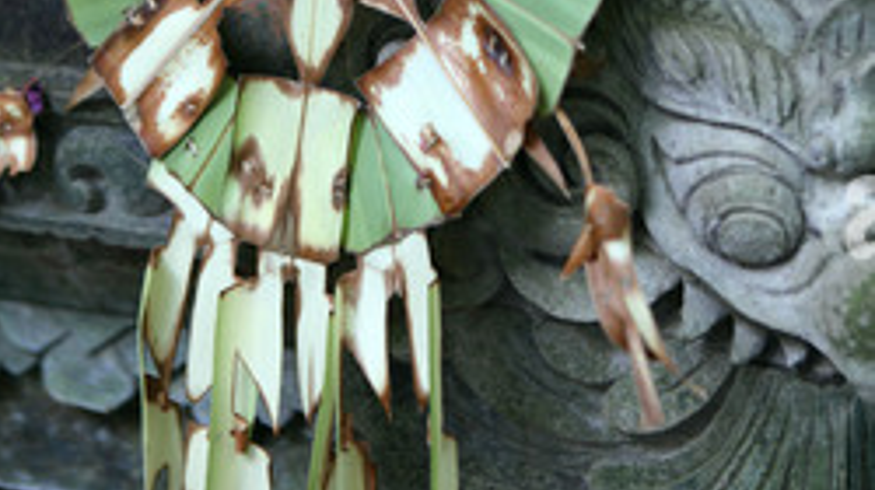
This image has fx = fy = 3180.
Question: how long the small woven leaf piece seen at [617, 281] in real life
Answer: Looks like 0.13 m.

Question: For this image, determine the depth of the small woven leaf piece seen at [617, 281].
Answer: It's roughly 1.23 m from the lens.

